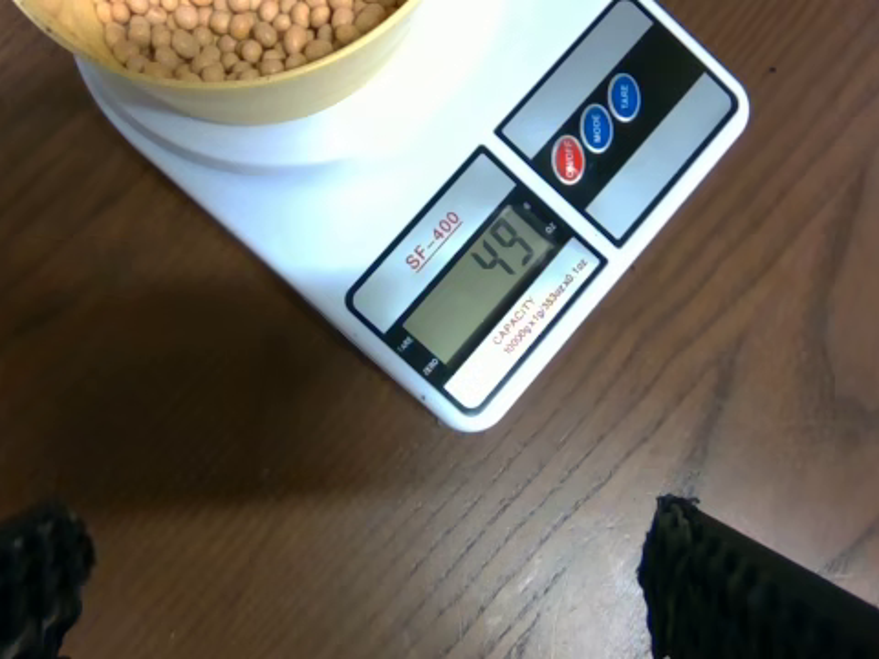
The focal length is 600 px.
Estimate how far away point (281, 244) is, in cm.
18.0
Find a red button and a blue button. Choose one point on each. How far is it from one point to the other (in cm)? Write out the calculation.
Red button: pixel (568, 149), depth ≈ 18.8 cm
Blue button: pixel (625, 94), depth ≈ 19.1 cm
Difference across the image ≈ 2.7 cm
Depth difference = 19.1 - 18.8 = 0.3 cm
Total distance = √(difference across the image² + depth difference²) = √(2.7² + 0.3²) = 2.7 cm
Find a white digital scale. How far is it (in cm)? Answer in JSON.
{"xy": [453, 204], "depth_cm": 18.2}
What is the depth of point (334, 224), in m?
0.180
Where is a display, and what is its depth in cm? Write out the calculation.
Pixel: (506, 253)
Edges: (427, 347), (530, 226)
Size in pixels = √((530 - 427)² + (347 - 226)²) = 159 px
Real size ≈ 5.0 cm
Distance = focal length × real size / size in pixels = 600 × 5.0 / 159 = 18.9 cm
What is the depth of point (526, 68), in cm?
18.8
